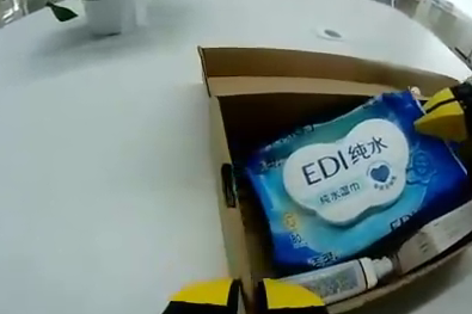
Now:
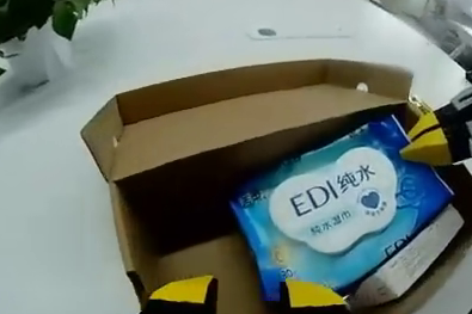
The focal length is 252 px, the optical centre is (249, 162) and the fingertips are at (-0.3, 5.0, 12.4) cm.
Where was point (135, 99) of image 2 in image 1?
[217, 56]
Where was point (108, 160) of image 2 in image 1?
[206, 83]
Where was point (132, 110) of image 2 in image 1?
[213, 65]
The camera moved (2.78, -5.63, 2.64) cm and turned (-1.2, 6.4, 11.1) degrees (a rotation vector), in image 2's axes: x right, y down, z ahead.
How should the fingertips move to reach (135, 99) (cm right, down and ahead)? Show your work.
In image 1: (217, 56)
Lens distortion: too large to triangulate
Estimated depth ≈ 26.5 cm
Right of the camera ≈ -13.2 cm
Down from the camera ≈ -7.3 cm
From the fingertips = (right, down, depth) − fingertips = (-13.2, -7.3, 26.5) − (-0.3, 5.0, 12.4) = (-12.9, -12.3, 14.1) cm
Between the fingers? no
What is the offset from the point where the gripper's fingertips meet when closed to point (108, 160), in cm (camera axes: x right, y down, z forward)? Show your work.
In image 1: (206, 83)
Lens distortion: large, but it has little effect on this depth
With the camera's turn undone = (206, 83) rotated by (1.2, -6.4, -11.1) degrees = (160, 88)
Parallax in y = 88 − 160 = -72 px
Pixels from centre = 88 − 162 = -74 px
Depth = (focal length × move down − pixels from centre × move ahead) ÷ parallax = (252 × (-5.63) − (-74) × 2.64) ÷ (-72) = (-1418.76 − (-195.36)) ÷ (-72) = -1223.4 ÷ (-72) = 17.0 cm
Right of the camera ≈ -10.8 cm
Down from the camera ≈ -0.1 cm
From the fingertips = (right, down, depth) − fingertips = (-10.8, -0.1, 17.0) − (-0.3, 5.0, 12.4) = (-10.5, -5.1, 4.6) cm
Between the fingers? no
